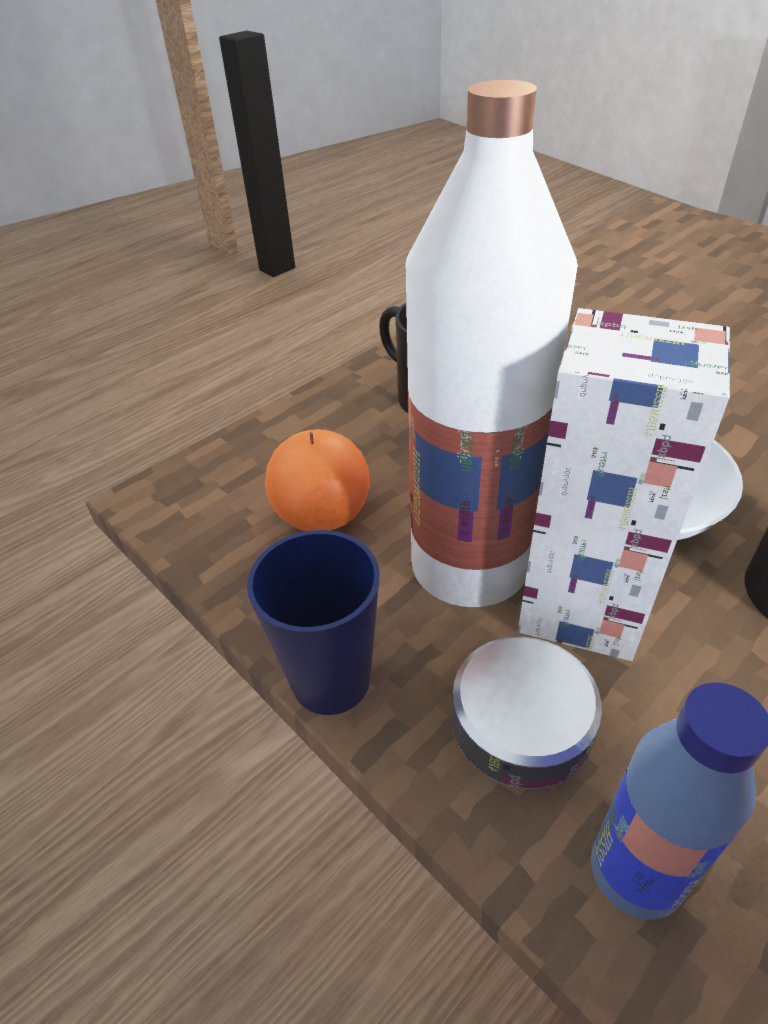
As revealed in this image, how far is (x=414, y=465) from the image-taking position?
43.5 centimetres

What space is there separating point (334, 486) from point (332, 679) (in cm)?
15.5

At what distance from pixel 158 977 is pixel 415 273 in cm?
104.0

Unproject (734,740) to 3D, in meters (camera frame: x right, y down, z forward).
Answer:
(0.126, 0.082, 0.248)

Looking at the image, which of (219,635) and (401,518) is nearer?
(219,635)

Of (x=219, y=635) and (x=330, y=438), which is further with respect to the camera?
(x=330, y=438)

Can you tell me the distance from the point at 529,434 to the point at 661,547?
0.311 feet

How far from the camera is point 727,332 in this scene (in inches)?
13.58

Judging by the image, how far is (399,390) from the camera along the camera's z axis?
25.85 inches

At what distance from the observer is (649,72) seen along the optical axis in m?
2.758

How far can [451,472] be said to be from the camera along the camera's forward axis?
40.8 centimetres

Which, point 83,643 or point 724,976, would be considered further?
point 83,643

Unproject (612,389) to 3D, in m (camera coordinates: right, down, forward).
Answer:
(0.107, -0.057, 0.324)

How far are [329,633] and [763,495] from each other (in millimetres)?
397

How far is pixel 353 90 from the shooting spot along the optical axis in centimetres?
352.6

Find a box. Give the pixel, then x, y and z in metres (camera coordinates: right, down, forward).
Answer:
(620,473), at (0.121, -0.020, 0.354)

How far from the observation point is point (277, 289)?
2.456m

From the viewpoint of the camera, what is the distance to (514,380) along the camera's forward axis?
1.178 ft
